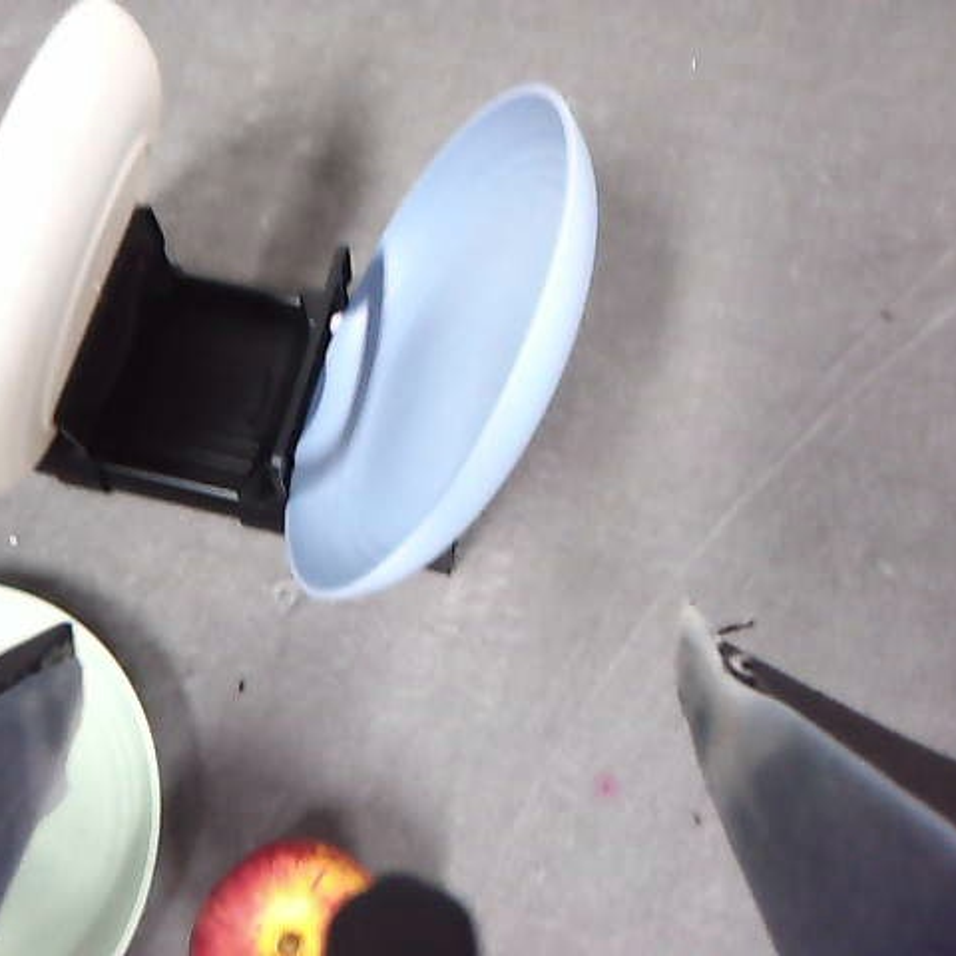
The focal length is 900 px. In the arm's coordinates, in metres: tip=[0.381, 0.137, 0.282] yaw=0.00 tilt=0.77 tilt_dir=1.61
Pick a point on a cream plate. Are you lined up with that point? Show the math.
Cream plate: pixel (32, 249)
Spot straight below the gripper: (403, 778)
Offset right in the image: about -0.107 m
Offset up in the image: about 0.134 m
Image right, in the arm's axes = (cos(yaw), sin(yaw)) = (cos(0.00), sin(0.00)) = (1.000, 0.000)
Image up, in the arm's axes = (-sin(yaw), cos(yaw)) = (0.000, 1.000)
Move = offset right * image right + offset up * image up = -0.107 * (1.000, 0.000) + 0.134 * (0.000, 1.000) = (-0.107, 0.134) m
Goal = tip + move = (0.381, 0.137) + (-0.107, 0.134) = (0.274, 0.271) m
Distance to move = sqrt((-0.107)^2 + 0.134^2) = 0.171 m
Lined up (within 0.02 m)? 0.171 >= 0.02, so no
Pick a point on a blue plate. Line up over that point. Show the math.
Blue plate: pixel (459, 341)
Spot straight below the gripper: (403, 778)
Offset right in the image: about 0.023 m
Offset up in the image: about 0.155 m
Image right, in the arm's axes = (cos(yaw), sin(yaw)) = (cos(0.00), sin(0.00)) = (1.000, 0.000)
Image up, in the arm's axes = (-sin(yaw), cos(yaw)) = (0.000, 1.000)
Move = offset right * image right + offset up * image up = 0.023 * (1.000, 0.000) + 0.155 * (0.000, 1.000) = (0.023, 0.155) m
Goal = tip + move = (0.381, 0.137) + (0.023, 0.155) = (0.404, 0.292) m
Distance to move = sqrt(0.023^2 + 0.155^2) = 0.157 m
Lined up already (within 0.02 m)? 0.157 >= 0.02, so no
